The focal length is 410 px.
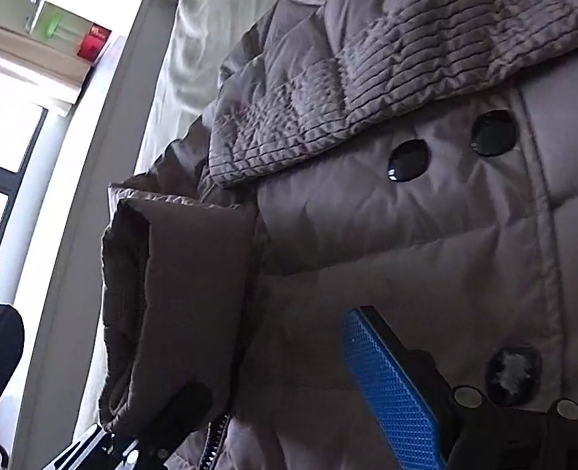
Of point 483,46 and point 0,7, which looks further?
point 0,7

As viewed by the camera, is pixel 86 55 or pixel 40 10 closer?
pixel 40 10

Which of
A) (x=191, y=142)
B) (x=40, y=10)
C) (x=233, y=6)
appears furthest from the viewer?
(x=40, y=10)

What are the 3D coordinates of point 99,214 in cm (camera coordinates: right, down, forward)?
(-61.1, -6.3, 122.9)

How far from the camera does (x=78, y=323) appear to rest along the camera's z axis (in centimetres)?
111.0

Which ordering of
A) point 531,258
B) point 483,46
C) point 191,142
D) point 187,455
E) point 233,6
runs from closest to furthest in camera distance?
point 531,258
point 483,46
point 187,455
point 191,142
point 233,6

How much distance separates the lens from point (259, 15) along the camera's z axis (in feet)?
1.534

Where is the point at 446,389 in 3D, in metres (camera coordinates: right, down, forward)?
(0.036, 0.034, 0.081)

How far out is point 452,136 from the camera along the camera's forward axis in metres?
0.200

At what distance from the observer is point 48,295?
1.066 metres

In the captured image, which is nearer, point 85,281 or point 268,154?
point 268,154

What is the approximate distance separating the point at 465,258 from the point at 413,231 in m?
0.034

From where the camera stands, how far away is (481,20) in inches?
7.04

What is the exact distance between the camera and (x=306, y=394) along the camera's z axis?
0.210m

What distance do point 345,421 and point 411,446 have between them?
116 millimetres

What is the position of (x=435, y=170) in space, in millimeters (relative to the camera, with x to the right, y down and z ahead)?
(77, -31, 202)

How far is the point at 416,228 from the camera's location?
7.91 inches

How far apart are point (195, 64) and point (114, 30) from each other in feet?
5.430

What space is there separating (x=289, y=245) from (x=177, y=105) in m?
0.370

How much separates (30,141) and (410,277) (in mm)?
2445

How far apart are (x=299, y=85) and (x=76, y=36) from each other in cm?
223.3

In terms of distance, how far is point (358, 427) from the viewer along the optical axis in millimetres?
179

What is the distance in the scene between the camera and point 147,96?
1.454 m
